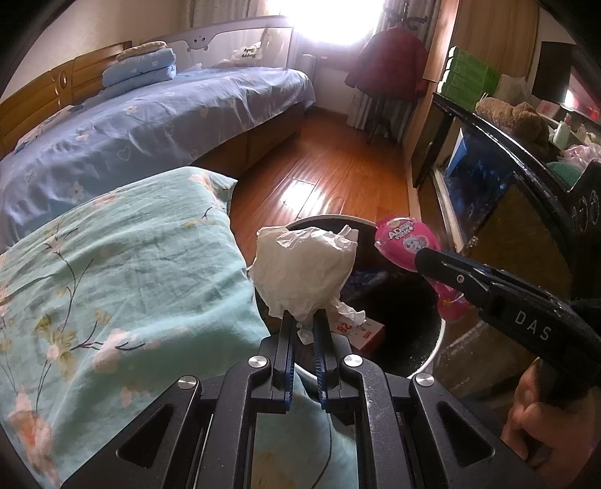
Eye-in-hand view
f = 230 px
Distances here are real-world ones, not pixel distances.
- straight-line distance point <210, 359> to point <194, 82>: 0.880 metres
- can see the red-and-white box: True
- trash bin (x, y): <438, 340>
